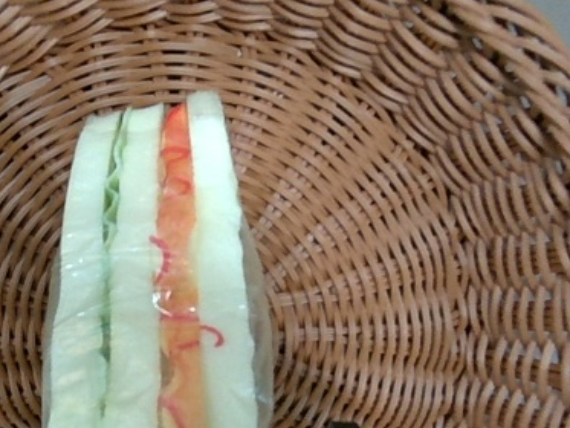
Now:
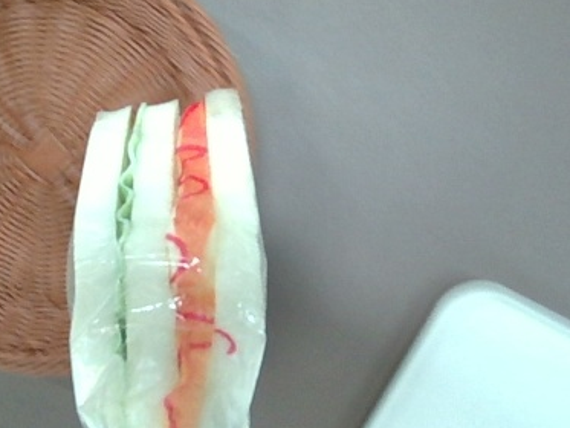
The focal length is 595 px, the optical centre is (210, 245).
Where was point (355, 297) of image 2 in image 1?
out of view
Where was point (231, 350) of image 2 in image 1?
moved
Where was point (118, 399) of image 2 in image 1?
moved
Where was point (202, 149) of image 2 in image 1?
moved
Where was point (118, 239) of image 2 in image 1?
moved
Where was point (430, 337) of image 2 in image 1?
out of view
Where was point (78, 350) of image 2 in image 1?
moved
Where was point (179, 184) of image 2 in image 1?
moved
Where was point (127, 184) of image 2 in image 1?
moved
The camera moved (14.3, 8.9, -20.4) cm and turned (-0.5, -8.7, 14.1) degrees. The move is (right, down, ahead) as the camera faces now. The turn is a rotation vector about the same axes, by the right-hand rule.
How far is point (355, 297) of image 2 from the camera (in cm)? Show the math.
Match in image 1: out of view, so can't triangulate
Depth by eye ≈ 43.4 cm
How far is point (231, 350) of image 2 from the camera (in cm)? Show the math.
Match in image 1: it moved, so can't triangulate
Depth by eye ≈ 14.4 cm
